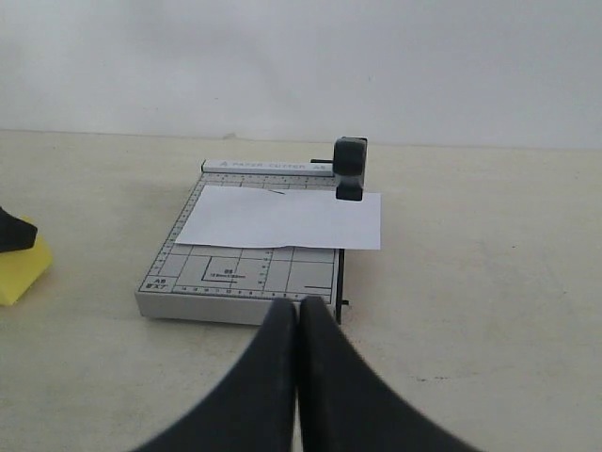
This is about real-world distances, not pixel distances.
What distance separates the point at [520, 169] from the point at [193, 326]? ~46.0cm.
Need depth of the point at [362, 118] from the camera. ~66.6cm.
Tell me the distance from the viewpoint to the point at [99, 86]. ~69.9cm.
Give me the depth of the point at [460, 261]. ~47.8cm.
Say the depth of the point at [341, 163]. ~34.5cm.
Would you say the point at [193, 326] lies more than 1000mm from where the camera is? No.
